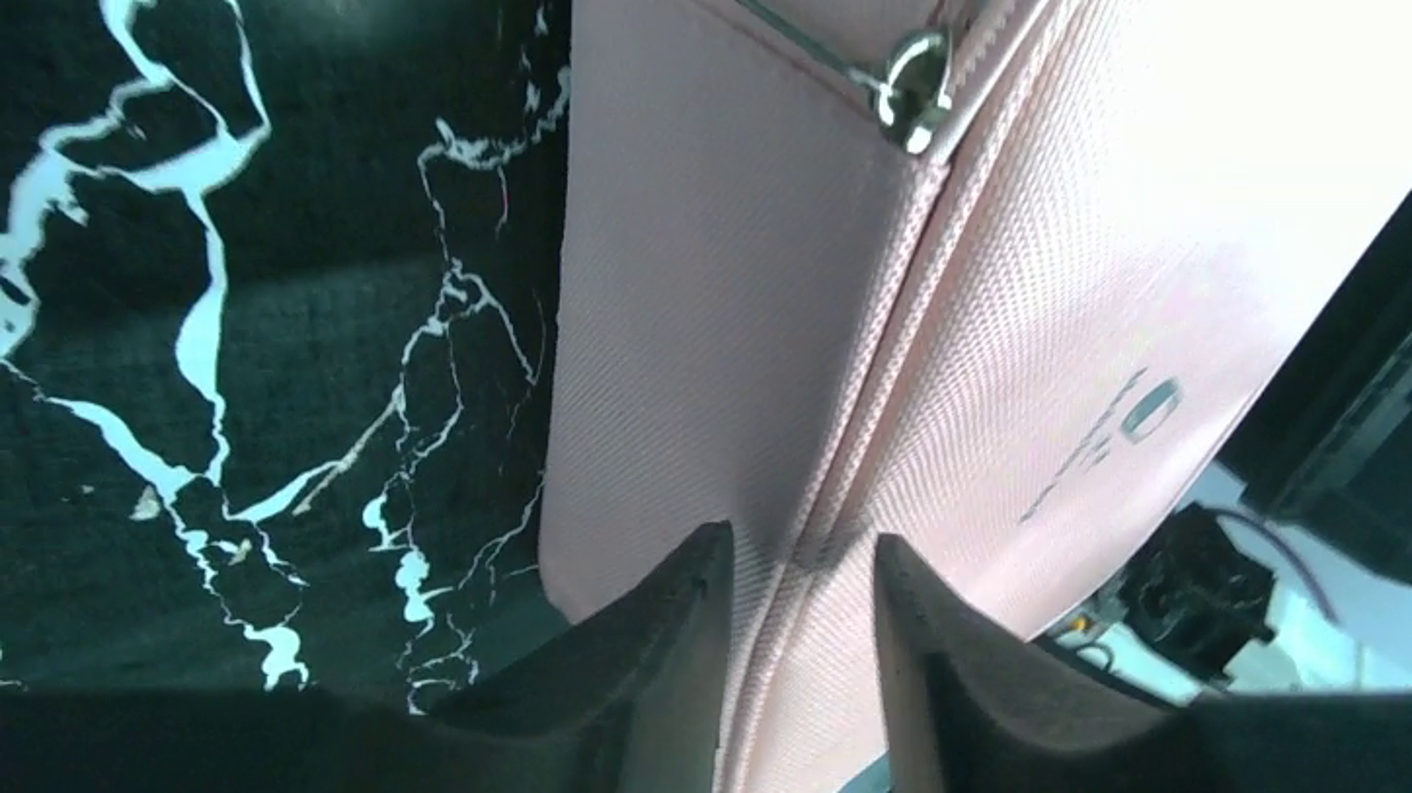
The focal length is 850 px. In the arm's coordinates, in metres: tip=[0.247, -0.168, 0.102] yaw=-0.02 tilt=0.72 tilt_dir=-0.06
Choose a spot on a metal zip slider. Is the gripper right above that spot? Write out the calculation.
Metal zip slider: at (903, 84)
Where the gripper would land: (789, 534)
Gap right in the image ≈ 0.021 m
Gap up in the image ≈ 0.075 m
Image right, in the arm's axes = (cos(yaw), sin(yaw)) = (cos(-0.02), sin(-0.02)) = (1.000, -0.020)
Image up, in the arm's axes = (-sin(yaw), cos(yaw)) = (0.020, 1.000)
Move = gap right × image right + gap up × image up = 0.021 × (1.000, -0.020) + 0.075 × (0.020, 1.000) = (0.023, 0.075) m
New position = tip + move = (0.247, -0.168) + (0.023, 0.075) = (0.270, -0.093) m
Distance to move = √(0.023² + 0.075²) = 0.078 m
Lined up (within 0.02 m)? 0.078 ≥ 0.02, so no
